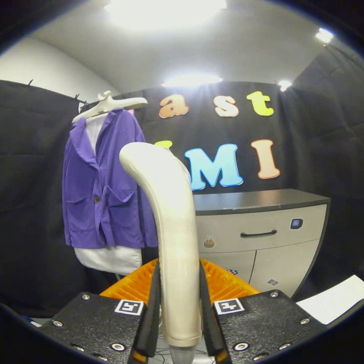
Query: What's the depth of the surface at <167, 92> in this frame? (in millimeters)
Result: about 1153 millimeters
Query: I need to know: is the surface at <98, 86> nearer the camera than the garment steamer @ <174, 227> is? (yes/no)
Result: no
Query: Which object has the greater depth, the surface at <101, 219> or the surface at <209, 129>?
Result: the surface at <209, 129>
